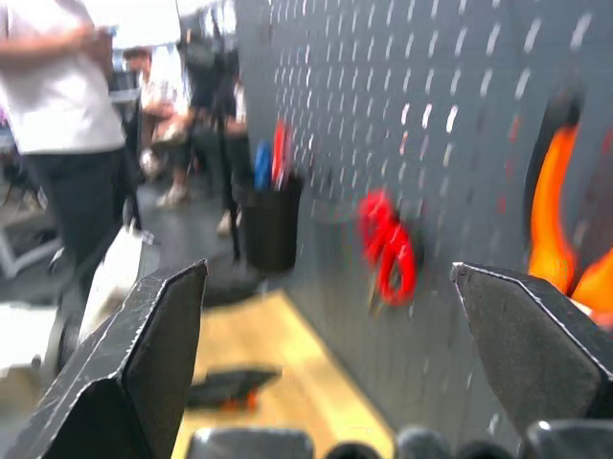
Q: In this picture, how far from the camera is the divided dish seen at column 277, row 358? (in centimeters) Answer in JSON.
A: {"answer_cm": null}
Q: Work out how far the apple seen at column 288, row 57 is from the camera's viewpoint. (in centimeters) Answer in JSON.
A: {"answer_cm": null}
Q: Would you say point column 309, row 73 or point column 65, row 131 is farther from the camera? Answer in JSON.
A: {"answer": "point column 65, row 131"}
Q: Point to a person, then give the depth in centimeters. Answer in JSON.
A: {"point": [67, 106], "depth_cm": 102.4}
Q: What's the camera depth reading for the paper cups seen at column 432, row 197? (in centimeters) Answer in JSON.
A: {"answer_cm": null}
